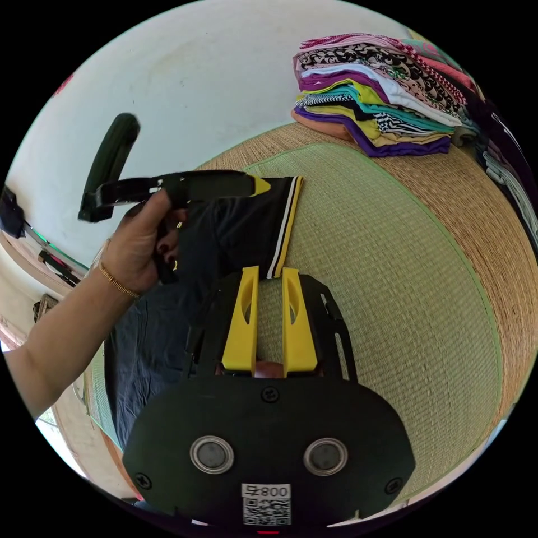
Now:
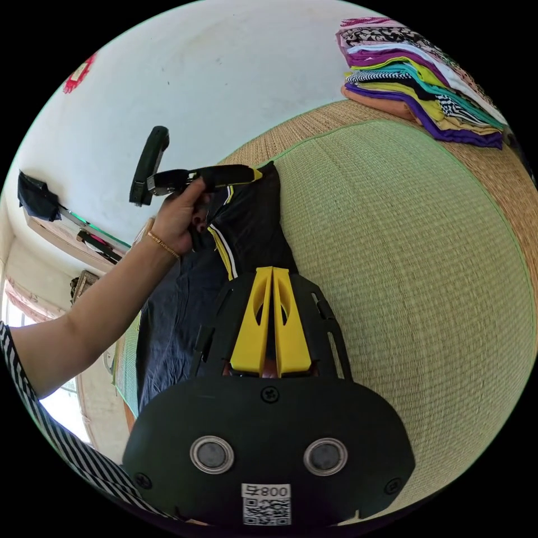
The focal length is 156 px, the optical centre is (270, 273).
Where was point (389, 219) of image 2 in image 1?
[312, 238]
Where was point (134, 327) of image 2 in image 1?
[99, 353]
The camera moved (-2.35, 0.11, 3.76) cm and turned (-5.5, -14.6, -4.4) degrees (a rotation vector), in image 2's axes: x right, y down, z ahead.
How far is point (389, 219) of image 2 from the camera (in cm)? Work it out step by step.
In image 1: (312, 238)
Lens distortion: too large to triangulate
Estimated depth ≈ 13.7 cm
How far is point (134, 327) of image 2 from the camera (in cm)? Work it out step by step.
In image 1: (99, 353)
Lens distortion: too large to triangulate
Estimated depth ≈ 47.3 cm
